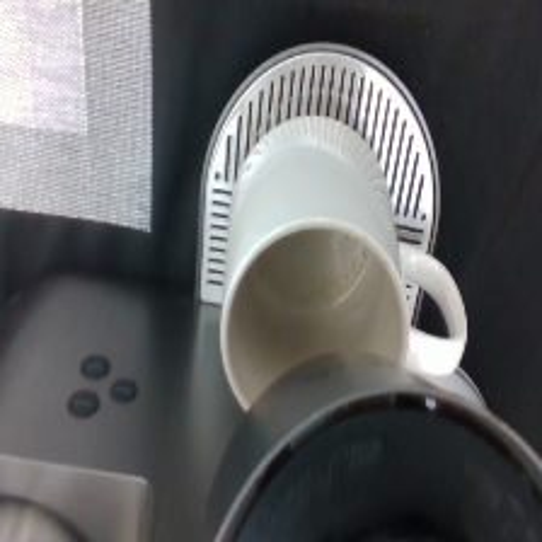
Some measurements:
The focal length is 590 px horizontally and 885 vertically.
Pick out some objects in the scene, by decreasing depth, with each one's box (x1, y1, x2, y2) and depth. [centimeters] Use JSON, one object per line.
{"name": "white mug", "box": [220, 116, 467, 409], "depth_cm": 38.3}
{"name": "white woven placemat", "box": [0, 0, 152, 230], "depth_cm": 37.2}

